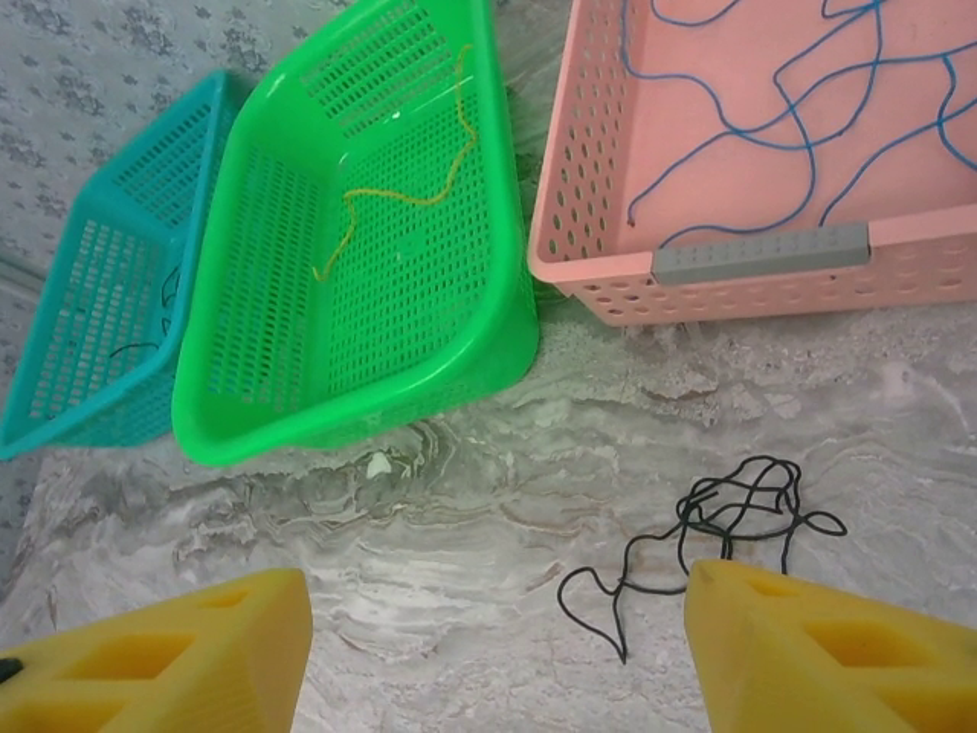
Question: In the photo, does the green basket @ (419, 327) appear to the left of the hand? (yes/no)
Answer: Yes.

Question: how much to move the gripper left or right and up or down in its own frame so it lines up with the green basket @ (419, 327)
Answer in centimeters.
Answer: You'd move 5.2 cm to the left and 8.7 cm down.

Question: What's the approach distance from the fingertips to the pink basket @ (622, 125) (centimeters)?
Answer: 34.5 cm from the fingertips.

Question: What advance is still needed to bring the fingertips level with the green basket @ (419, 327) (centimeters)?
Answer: About 33.5 cm along the axis.

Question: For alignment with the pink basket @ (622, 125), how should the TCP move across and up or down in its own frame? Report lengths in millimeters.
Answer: The alignment correction needed for the pink basket @ (622, 125) in the tool frame is 85 mm to the right and 49 mm up.

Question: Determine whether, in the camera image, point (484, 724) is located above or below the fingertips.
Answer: Point (484, 724) appears below the fingertips in the camera image.

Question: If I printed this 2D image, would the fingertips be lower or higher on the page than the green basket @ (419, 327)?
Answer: The fingertips are lower in the 2D image.

